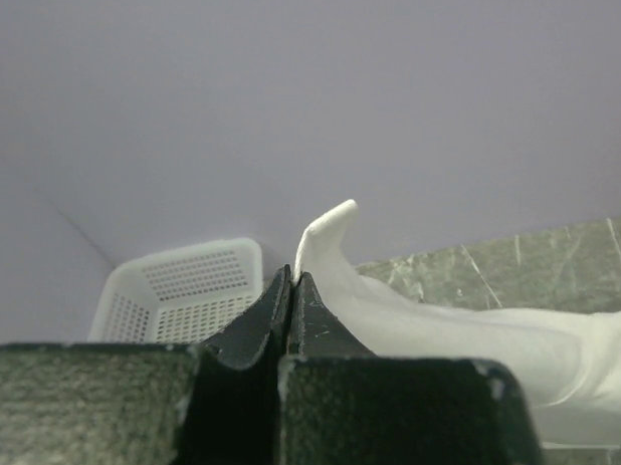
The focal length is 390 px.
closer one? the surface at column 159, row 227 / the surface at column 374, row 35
the surface at column 374, row 35
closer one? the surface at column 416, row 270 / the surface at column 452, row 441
the surface at column 452, row 441
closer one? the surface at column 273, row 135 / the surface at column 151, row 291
the surface at column 273, row 135
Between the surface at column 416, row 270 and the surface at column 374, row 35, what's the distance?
38.5 centimeters
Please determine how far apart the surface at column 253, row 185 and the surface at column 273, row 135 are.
8.8 centimeters
